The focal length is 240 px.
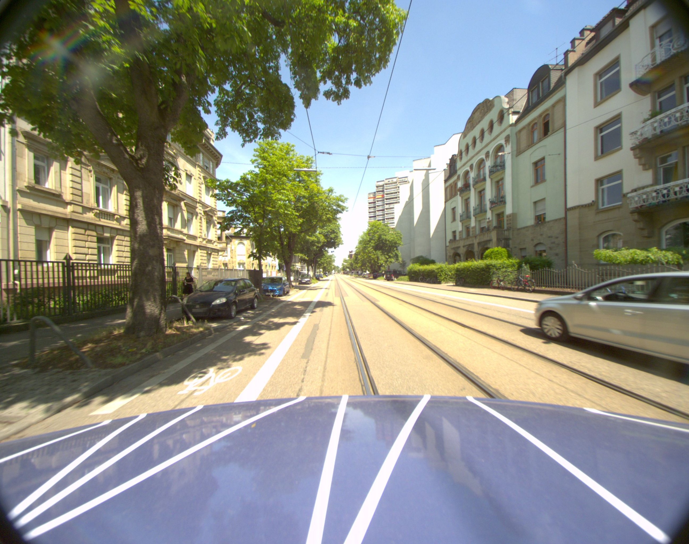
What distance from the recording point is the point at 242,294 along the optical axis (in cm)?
940

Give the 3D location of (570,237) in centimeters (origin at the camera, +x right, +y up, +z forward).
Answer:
(1644, 275, 1774)

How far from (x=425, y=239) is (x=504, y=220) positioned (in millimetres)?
26911

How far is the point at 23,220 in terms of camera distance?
11284mm

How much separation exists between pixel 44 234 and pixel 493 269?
1051 inches

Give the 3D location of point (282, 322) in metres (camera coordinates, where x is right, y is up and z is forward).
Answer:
(-2.27, -1.70, 8.64)

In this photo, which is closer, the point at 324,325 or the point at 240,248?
the point at 324,325

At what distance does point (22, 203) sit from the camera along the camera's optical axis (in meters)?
11.3

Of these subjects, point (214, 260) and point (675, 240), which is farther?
point (214, 260)

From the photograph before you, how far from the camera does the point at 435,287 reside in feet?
77.8

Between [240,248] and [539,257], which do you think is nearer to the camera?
[539,257]

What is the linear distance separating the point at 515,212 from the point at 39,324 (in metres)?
30.8

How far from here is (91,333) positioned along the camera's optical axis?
22.6 ft

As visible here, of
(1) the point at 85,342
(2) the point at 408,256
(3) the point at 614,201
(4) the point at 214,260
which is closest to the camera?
(1) the point at 85,342

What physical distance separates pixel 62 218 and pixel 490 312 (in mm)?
21242

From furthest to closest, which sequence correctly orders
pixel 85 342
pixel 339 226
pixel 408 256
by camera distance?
pixel 408 256
pixel 339 226
pixel 85 342

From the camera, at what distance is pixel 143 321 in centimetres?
530

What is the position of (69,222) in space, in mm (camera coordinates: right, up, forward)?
(-15050, 2828, 13184)

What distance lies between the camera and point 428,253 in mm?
51448

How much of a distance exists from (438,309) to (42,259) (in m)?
19.8

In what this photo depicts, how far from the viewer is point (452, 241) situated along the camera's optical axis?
104 ft

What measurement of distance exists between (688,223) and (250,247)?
44.3 m

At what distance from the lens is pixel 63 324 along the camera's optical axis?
753 centimetres
